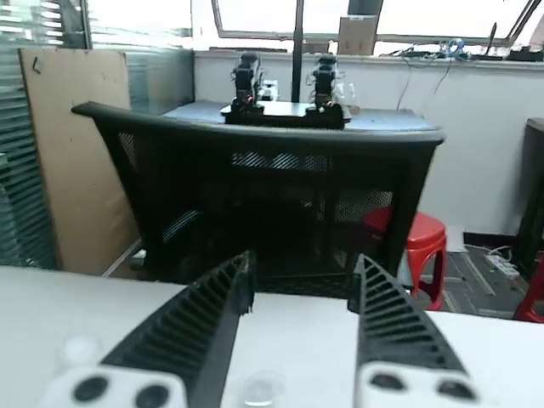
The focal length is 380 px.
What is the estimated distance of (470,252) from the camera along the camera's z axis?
6.795 feet

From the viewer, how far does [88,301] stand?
46.8cm

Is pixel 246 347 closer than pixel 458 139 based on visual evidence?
Yes

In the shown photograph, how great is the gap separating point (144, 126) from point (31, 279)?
0.254 metres

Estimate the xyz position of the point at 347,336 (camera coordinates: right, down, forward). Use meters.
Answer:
(0.089, 0.153, 0.432)

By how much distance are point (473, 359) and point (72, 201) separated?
975 mm

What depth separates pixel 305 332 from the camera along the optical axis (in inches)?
17.23

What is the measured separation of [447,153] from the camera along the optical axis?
6.399 feet

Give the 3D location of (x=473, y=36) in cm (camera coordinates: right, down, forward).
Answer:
(102.1, -80.5, 192.1)

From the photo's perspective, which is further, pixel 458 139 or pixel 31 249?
pixel 458 139

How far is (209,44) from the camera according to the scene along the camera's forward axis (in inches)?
84.16

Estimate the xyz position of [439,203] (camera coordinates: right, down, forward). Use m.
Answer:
(0.908, 0.023, 2.037)

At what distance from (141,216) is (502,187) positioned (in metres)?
1.925

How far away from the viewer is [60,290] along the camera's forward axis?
0.491 m

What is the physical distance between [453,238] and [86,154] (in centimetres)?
183.1

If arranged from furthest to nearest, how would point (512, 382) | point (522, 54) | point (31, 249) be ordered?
point (522, 54) > point (31, 249) > point (512, 382)

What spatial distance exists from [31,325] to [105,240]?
0.792 metres

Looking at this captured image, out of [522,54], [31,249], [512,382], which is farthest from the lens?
[522,54]

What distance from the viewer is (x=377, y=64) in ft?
6.155

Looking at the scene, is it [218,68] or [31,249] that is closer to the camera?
[31,249]

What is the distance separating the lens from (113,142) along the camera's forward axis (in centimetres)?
57.0

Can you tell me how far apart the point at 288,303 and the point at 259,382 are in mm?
125

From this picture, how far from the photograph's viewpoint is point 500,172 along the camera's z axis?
1938mm
